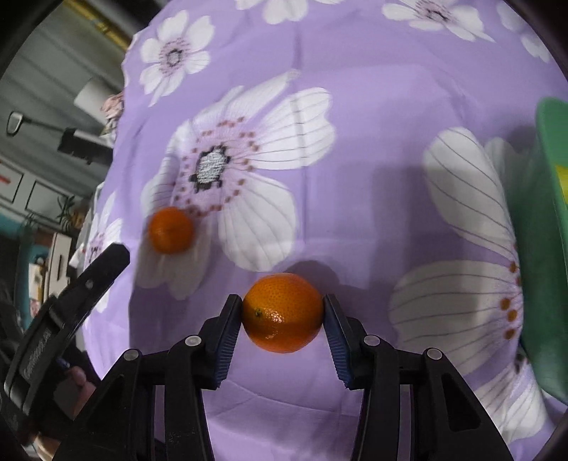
I'd like the distance from the camera to the surface at (408, 195). Tell me briefly.
=> Depth: 11.9 cm.
Is the surface at (268, 193) nearer than 8 cm to the camera or not?
=> Nope.
what depth is the surface at (198, 416) at
Tell me briefly.
=> I'd estimate 4.3 cm.
Between the surface at (330, 332) and the surface at (123, 190), what's closest to the camera? Tell me briefly.
=> The surface at (330, 332), it seems.
